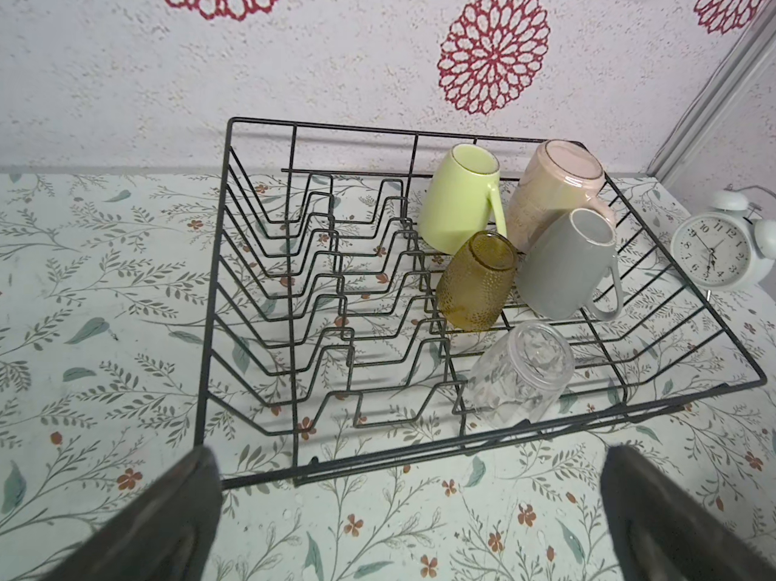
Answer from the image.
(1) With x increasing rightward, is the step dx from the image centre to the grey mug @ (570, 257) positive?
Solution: Yes.
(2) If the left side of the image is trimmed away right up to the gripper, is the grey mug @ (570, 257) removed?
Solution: No.
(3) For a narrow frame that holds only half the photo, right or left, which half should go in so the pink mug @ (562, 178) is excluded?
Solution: Left.
